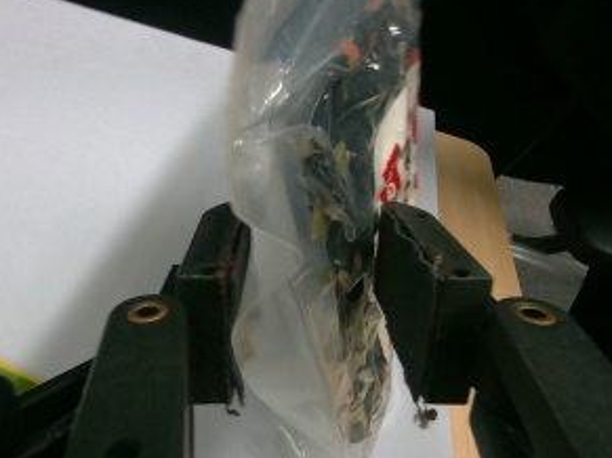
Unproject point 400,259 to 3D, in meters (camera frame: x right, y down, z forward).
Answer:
(0.019, 0.006, 0.094)

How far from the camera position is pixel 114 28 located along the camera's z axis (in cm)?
42.9

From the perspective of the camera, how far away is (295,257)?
0.303ft

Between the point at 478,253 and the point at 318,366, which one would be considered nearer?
the point at 318,366

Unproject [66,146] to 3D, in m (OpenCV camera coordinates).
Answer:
(-0.166, -0.057, 0.302)

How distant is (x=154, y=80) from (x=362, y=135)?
33.4cm

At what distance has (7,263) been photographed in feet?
0.757

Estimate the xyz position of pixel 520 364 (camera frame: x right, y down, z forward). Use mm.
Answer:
(29, 18, 64)

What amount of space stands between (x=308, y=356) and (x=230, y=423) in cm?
13.0

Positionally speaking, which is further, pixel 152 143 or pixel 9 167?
pixel 152 143

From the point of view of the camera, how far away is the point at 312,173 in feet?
0.301

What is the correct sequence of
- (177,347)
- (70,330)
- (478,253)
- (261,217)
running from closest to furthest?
(177,347) < (261,217) < (70,330) < (478,253)

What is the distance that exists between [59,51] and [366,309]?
1.276 feet

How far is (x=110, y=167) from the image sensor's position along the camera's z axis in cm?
30.0

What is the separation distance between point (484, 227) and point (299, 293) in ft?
1.097

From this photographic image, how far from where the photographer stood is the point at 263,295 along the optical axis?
0.309 ft

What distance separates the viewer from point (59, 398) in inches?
2.49

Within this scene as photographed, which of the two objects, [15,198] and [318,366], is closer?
[318,366]

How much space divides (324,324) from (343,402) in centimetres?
2.8

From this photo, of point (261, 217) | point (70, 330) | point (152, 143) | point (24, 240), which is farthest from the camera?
point (152, 143)

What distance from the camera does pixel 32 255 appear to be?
239 mm

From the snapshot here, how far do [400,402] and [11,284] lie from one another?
0.688 ft

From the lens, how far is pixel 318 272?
97 mm
